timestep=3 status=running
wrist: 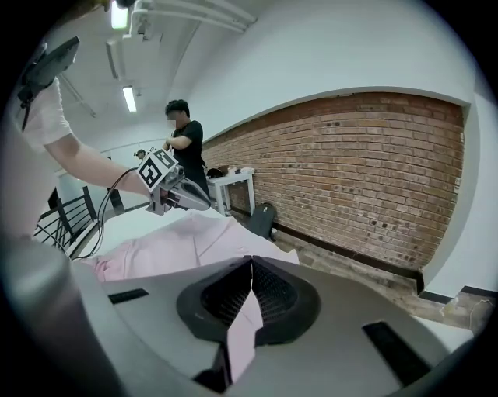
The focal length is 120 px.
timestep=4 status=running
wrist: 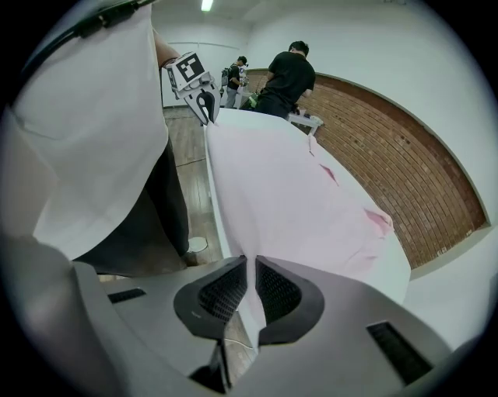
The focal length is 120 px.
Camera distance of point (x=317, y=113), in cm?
Approx. 131.8 centimetres.
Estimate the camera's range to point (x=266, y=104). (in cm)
Approx. 97.6 centimetres.
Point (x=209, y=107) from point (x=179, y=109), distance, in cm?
Approx. 425.0 centimetres.
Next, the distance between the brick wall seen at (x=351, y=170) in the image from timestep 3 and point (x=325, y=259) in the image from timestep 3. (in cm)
Approx. 84.9 centimetres.
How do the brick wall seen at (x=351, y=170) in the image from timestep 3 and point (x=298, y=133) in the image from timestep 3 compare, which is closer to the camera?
The brick wall seen at (x=351, y=170) in the image from timestep 3.
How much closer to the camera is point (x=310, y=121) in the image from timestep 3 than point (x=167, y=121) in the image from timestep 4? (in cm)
130.1 centimetres.
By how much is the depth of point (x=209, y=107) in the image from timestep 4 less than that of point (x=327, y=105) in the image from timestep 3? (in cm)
42.0 centimetres.
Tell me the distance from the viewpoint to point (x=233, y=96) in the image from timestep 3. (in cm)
Approx. 120.9 centimetres.
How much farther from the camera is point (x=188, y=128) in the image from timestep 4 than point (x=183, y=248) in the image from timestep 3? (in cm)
178.5 centimetres.
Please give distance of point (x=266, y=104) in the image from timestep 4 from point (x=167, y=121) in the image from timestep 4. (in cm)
Approx. 266.1 centimetres.
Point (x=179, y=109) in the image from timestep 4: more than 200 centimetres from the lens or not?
Yep.
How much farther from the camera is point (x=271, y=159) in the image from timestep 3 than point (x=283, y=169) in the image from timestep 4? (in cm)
102.3 centimetres.
